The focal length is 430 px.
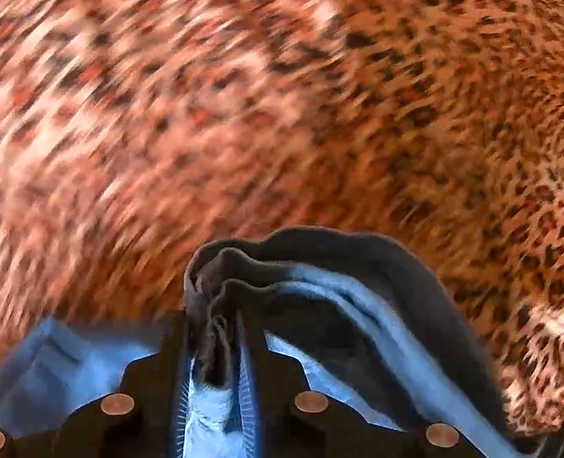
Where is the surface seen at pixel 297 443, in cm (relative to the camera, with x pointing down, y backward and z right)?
(4.0, -7.2, 0.4)

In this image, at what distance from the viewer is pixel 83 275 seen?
18.6cm

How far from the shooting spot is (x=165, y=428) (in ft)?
0.237

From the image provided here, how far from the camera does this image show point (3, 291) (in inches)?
6.97

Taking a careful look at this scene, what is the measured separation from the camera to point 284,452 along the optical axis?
69 mm

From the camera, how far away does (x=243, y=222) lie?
0.646 feet

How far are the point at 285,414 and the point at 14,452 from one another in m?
0.052

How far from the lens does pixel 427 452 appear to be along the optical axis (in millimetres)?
66

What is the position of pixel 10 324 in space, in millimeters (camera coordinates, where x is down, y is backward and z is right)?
(50, -177, -134)

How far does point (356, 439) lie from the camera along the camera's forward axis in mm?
70

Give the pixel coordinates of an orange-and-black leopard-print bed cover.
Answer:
[67,53]

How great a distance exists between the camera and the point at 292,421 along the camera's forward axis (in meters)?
0.076
